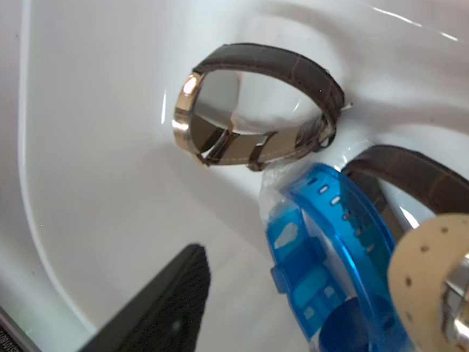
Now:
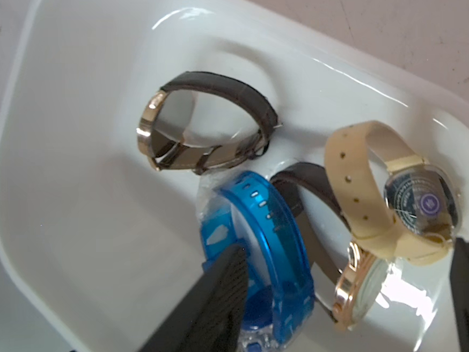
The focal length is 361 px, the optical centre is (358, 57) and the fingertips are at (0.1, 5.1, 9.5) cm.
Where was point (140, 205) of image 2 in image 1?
[197, 201]
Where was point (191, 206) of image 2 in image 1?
[254, 204]
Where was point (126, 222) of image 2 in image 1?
[182, 222]
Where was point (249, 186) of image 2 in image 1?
[317, 181]
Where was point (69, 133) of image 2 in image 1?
[106, 125]
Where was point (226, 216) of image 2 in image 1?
[295, 214]
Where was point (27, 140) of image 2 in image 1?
[56, 142]
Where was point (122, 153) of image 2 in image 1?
[168, 144]
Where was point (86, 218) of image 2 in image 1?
[138, 221]
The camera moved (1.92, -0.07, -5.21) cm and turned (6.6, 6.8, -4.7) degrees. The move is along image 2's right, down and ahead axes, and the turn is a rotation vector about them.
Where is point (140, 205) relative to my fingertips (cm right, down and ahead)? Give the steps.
Same point in image 1: (197, 201)
Lens distortion: small
Corrected for the turn = (197, 201) rotated by (-6.6, -6.8, 4.7) degrees = (117, 246)
Shift in y = 246 - 205 = 41 px
Pixels from centre = 246 - 57 = 189 px
Depth = (focal length · move down - pixels from centre · move ahead) / shift = (361 · (-0.07) - 189 · (-5.21)) / 41 = (-25.27 - (-984.69)) / 41 = 959.42 / 41 = 23.4 cm
Right of the camera ≈ -14.1 cm
Down from the camera ≈ 8.9 cm
From the fingertips = (right, down, depth) - fingertips = (-14.1, 8.9, 23.4) - (0.1, 5.1, 9.5) = (-14.2, 3.8, 13.9) cm
Between the fingers? no
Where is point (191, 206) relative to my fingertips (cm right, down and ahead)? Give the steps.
Same point in image 1: (254, 204)
Lens distortion: small
Corrected for the turn = (254, 204) rotated by (-6.6, -6.8, 4.7) degrees = (183, 251)
Shift in y = 251 - 206 = 45 px
Pixels from centre = 251 - 57 = 194 px
Depth = (focal length · move down - pixels from centre · move ahead) / shift = (361 · (-0.07) - 194 · (-5.21)) / 45 = (-25.27 - (-1010.74)) / 45 = 985.47 / 45 = 21.9 cm
Right of the camera ≈ -10.1 cm
Down from the camera ≈ 8.4 cm
From the fingertips = (right, down, depth) - fingertips = (-10.1, 8.4, 21.9) - (0.1, 5.1, 9.5) = (-10.2, 3.3, 12.4) cm
Between the fingers? no
